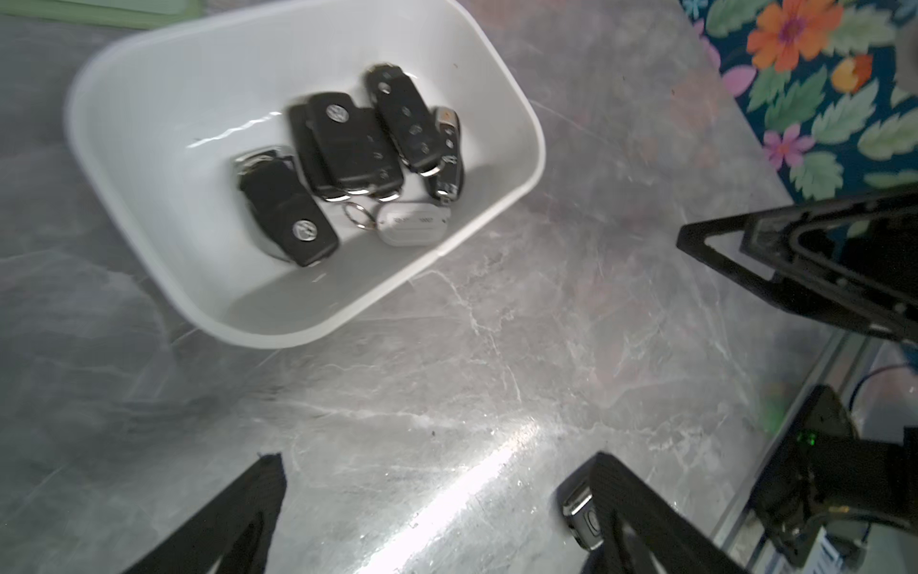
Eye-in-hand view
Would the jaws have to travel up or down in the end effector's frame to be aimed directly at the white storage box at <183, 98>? To aim directly at the white storage box at <183, 98>, the end effector must shift, in its own frame, up.
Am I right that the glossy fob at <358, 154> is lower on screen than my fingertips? No.
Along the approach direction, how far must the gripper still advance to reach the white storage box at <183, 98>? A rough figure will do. Around 15 cm to go.
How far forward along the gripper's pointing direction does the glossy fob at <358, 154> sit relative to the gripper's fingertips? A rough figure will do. 17 cm more.
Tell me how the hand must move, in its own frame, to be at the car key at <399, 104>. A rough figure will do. 3 cm to the left, 10 cm up and 20 cm forward in the gripper frame.
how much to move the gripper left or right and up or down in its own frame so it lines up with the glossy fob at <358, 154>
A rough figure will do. In the tool frame, pointing the fingers straight at the glossy fob at <358, 154> calls for a shift of 6 cm to the left and 7 cm up.
